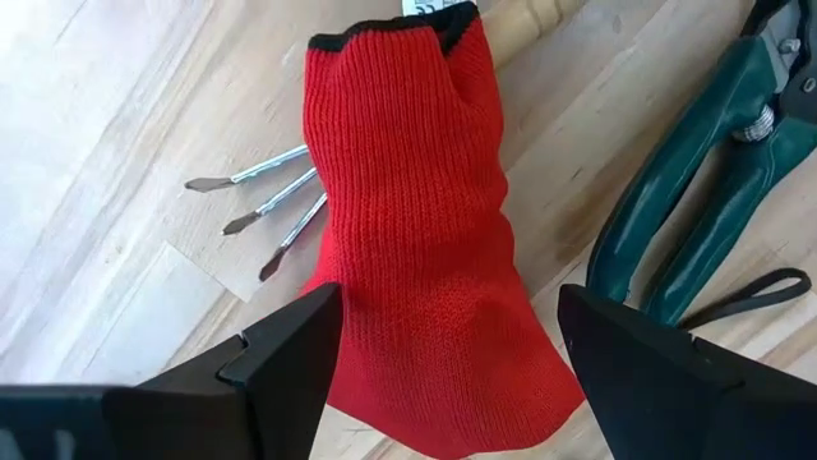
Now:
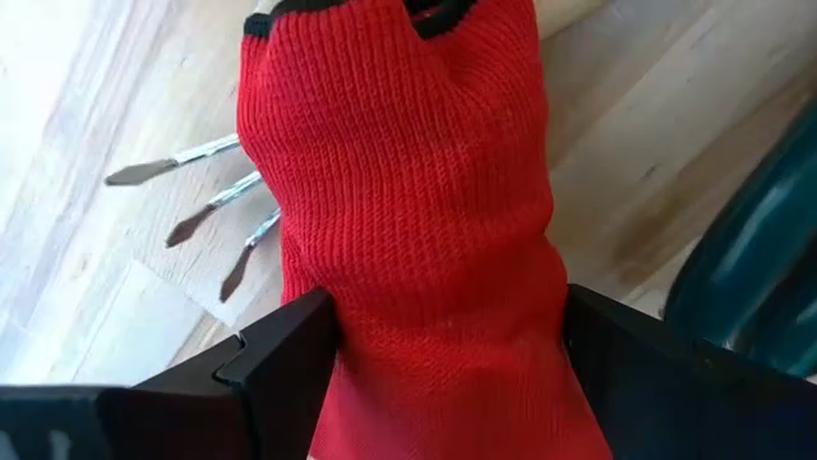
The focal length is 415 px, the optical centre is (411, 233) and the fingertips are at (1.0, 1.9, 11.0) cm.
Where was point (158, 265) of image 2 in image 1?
[188, 248]
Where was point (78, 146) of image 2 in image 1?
[131, 146]
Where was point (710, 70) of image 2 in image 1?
[610, 106]
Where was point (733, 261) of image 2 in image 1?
[625, 236]
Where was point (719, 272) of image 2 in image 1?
[618, 246]
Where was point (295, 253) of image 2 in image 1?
[338, 226]
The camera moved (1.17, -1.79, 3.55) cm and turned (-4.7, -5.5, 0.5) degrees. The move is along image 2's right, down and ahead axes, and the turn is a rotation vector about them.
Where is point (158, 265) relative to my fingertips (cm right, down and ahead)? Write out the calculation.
Same point in image 1: (188, 248)
Lens distortion: small
Without the rotation = (188, 248) rotated by (4.7, 5.5, -0.5) degrees = (237, 216)
Disparity in x = 237 - 158 = 79 px
Pixels from centre = 237 - 411 = -174 px
Depth = (focal length × move right - pixels from centre × move ahead) / disparity = (415 × 1.17 - (-174) × 3.55) / 79 = (485.55 - (-617.7)) / 79 = 1103.25 / 79 = 14.0 cm
Right of the camera = (x - centre x) × depth / focal length = (158 - 411) × 14.0 / 415 = -8.5 cm
Down from the camera = (y - centre y) × depth / focal length = (265 - 233) × 14.0 / 415 = 1.1 cm
From the fingertips = (right, down, depth) - fingertips = (-8.5, 1.1, 14.0) - (1.0, 1.9, 11.0) = (-9.5, -0.8, 3.0) cm
Between the fingers? no
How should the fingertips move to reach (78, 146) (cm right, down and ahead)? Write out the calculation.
Same point in image 1: (131, 146)
Lens distortion: small
Without the rotation = (131, 146) rotated by (4.7, 5.5, -0.5) degrees = (180, 118)
Disparity in x = 180 - 78 = 102 px
Pixels from centre = 180 - 411 = -231 px
Depth = (focal length × move right - pixels from centre × move ahead) / disparity = (415 × 1.17 - (-231) × 3.55) / 102 = (485.55 - (-820.05)) / 102 = 1305.6 / 102 = 12.8 cm
Right of the camera = (x - centre x) × depth / focal length = (78 - 411) × 12.8 / 415 = -10.3 cm
Down from the camera = (y - centre y) × depth / focal length = (146 - 233) × 12.8 / 415 = -2.7 cm
From the fingertips = (right, down, depth) - fingertips = (-10.3, -2.7, 12.8) - (1.0, 1.9, 11.0) = (-11.3, -4.6, 1.8) cm
Between the fingers? no
